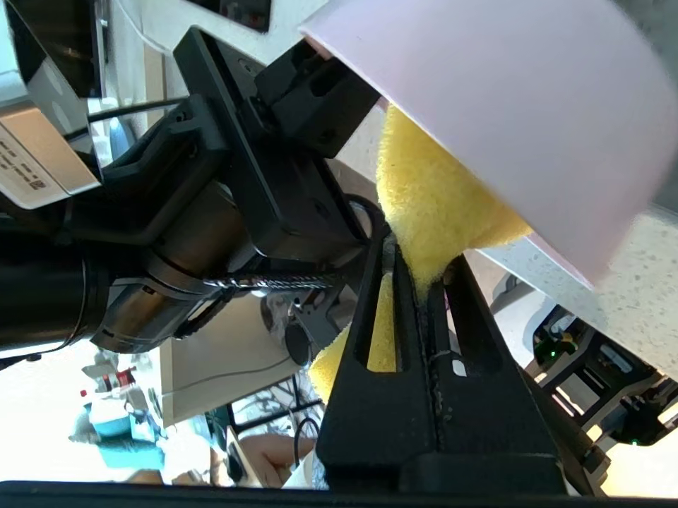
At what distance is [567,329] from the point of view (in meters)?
1.04

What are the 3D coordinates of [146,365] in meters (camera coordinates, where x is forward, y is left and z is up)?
(1.666, 0.682, -0.396)

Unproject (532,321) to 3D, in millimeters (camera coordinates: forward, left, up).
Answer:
(1092, -479, -166)

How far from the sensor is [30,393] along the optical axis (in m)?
3.67

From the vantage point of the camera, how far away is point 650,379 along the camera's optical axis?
0.91 metres

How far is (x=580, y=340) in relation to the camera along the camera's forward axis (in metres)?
1.01

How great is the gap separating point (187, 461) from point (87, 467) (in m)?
1.13

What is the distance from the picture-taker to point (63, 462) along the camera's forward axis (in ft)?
13.10

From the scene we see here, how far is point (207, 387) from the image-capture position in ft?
5.62

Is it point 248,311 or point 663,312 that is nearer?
point 663,312

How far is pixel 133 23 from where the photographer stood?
42.21 inches

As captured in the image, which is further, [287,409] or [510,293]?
[287,409]

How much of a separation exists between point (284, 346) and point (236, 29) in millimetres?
1542

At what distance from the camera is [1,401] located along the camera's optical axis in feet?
11.62

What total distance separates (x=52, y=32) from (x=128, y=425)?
3745 millimetres

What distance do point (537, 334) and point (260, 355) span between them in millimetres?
1173

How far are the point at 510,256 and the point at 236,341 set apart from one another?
172.4 centimetres

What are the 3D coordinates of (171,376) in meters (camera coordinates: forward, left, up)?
(1.654, 0.589, -0.434)

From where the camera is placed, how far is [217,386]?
1.73 m

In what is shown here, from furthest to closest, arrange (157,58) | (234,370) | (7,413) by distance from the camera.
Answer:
(7,413)
(234,370)
(157,58)

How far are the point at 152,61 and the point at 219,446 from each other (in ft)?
5.43

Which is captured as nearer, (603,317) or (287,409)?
(603,317)

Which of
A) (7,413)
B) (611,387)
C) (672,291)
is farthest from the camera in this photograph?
(7,413)
